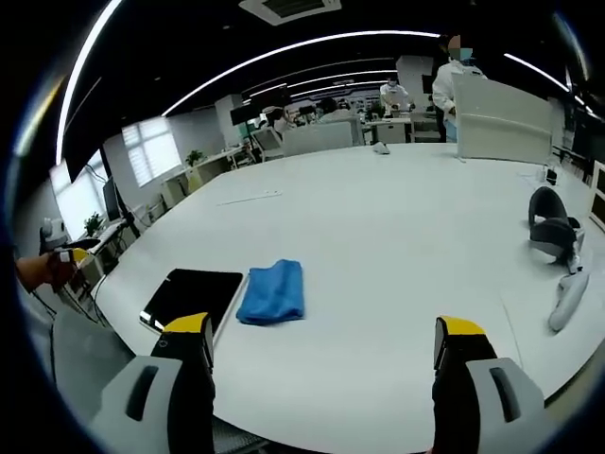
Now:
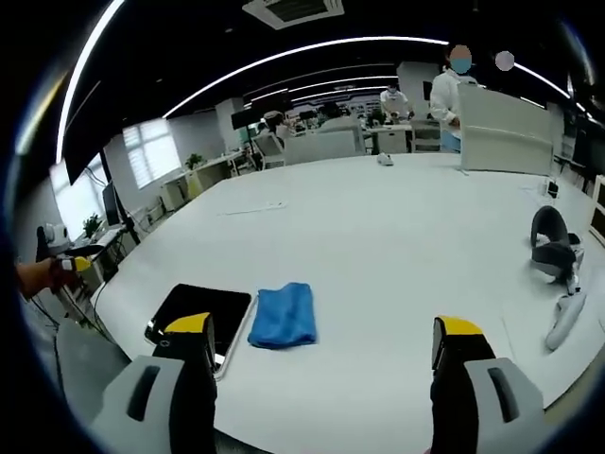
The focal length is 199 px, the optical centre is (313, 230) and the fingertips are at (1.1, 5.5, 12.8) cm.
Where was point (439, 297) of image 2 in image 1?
[434, 281]
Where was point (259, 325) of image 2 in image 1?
[248, 301]
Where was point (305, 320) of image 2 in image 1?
[294, 295]
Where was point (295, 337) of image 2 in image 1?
[282, 311]
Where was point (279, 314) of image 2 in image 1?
[268, 290]
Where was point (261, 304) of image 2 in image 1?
[252, 281]
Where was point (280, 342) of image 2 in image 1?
[267, 317]
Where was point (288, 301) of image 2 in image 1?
[278, 278]
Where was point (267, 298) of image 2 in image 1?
[257, 276]
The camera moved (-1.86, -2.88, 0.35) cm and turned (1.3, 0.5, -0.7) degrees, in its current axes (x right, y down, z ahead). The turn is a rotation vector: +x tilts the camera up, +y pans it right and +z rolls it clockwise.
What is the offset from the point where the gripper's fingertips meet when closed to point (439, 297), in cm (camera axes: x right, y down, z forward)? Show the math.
In image 1: (434, 281)
Lens distortion: too large to triangulate
Depth by eye ≈ 24.2 cm
Right of the camera ≈ 18.6 cm
Down from the camera ≈ 10.0 cm
From the fingertips = (right, down, depth) − fingertips = (18.6, 10.0, 24.2) − (1.1, 5.5, 12.8) = (17.5, 4.5, 11.4) cm
Would closing now pinch that exact spot? no
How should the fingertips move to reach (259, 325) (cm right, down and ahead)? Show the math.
In image 1: (248, 301)
Lens distortion: too large to triangulate
Depth by eye ≈ 25.5 cm
Right of the camera ≈ -7.8 cm
Down from the camera ≈ 13.7 cm
From the fingertips = (right, down, depth) − fingertips = (-7.8, 13.7, 25.5) − (1.1, 5.5, 12.8) = (-8.9, 8.2, 12.7) cm
Would closing now pinch that exact spot? no
